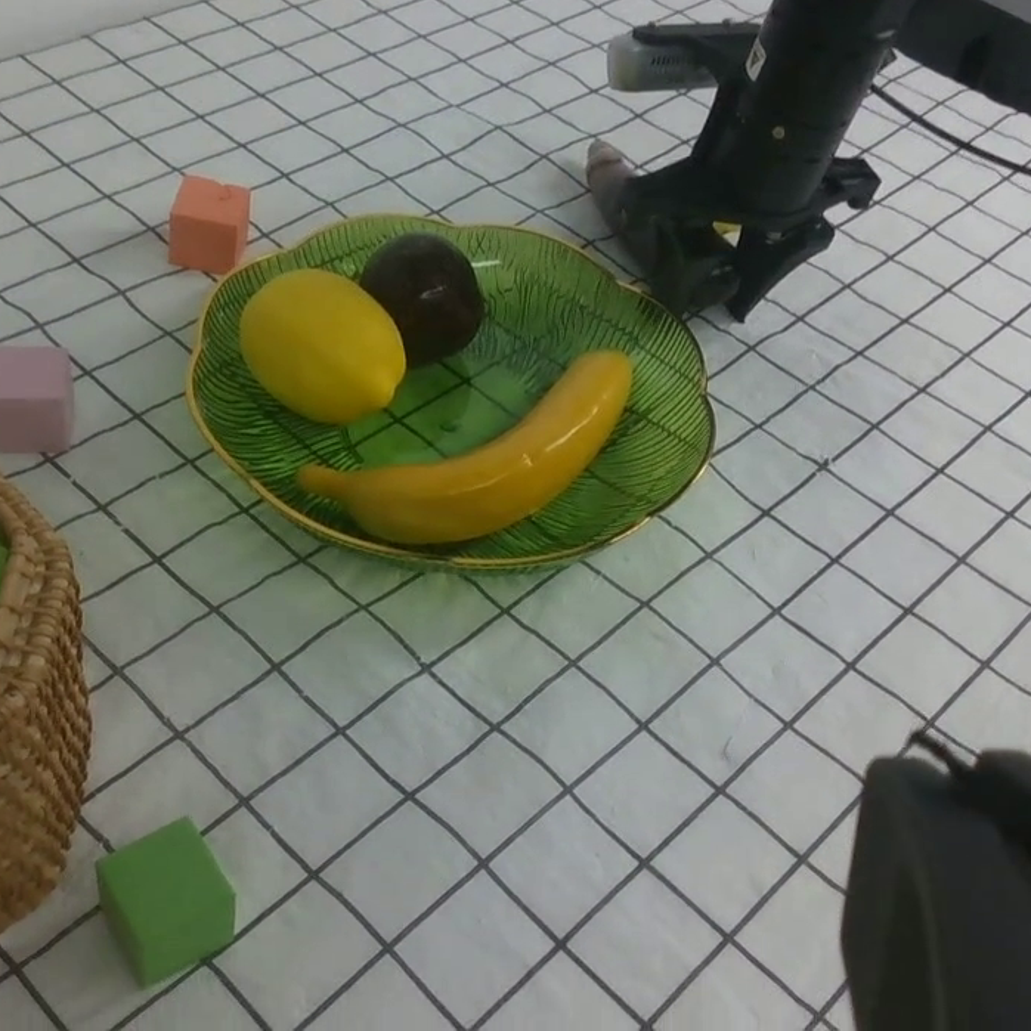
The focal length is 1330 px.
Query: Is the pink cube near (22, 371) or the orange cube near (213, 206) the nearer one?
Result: The pink cube
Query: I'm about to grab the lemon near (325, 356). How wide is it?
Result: About 3.2 inches
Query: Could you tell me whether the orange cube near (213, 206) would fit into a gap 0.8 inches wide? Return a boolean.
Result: False
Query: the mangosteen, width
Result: About 2.0 inches
